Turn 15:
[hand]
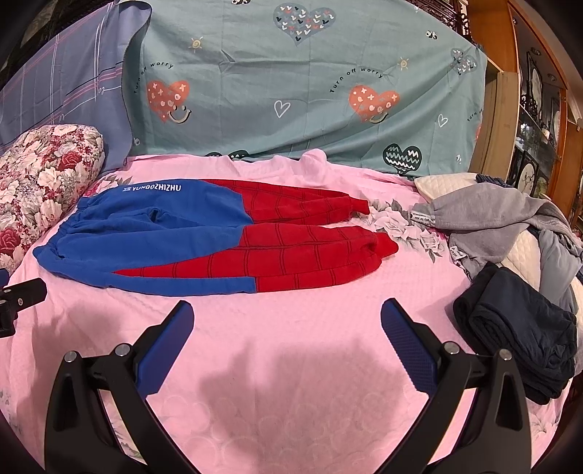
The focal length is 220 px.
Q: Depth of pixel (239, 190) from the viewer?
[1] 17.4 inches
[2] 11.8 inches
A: 1
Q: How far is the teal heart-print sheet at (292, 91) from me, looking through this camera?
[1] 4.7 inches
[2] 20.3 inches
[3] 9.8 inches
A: 2
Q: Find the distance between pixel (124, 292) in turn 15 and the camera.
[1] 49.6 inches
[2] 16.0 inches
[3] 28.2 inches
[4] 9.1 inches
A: 4
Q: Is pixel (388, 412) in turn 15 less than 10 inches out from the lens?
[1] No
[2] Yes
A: 2
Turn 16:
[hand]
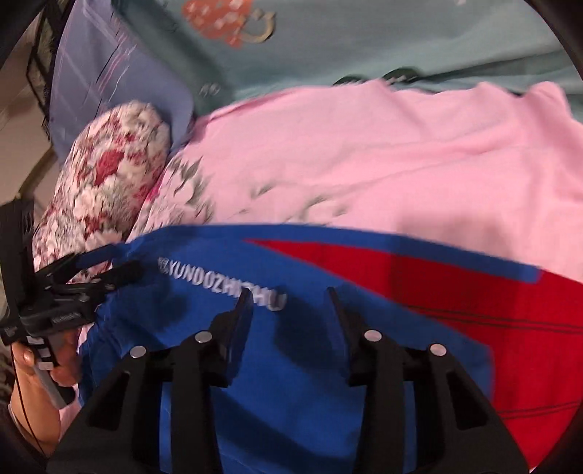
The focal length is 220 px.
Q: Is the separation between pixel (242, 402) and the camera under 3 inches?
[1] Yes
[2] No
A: 2
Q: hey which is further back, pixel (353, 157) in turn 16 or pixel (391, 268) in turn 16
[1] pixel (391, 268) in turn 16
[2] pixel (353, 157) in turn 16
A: 2
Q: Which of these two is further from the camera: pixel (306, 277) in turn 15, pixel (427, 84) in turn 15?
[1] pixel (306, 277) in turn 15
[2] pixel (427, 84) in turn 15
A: 2
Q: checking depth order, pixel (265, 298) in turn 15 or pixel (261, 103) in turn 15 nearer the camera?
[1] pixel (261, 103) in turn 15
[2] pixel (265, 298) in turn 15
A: 2
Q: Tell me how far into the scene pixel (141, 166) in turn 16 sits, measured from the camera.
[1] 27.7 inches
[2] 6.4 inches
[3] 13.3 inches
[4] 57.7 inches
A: 3
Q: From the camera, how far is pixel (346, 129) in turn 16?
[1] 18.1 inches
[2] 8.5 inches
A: 2
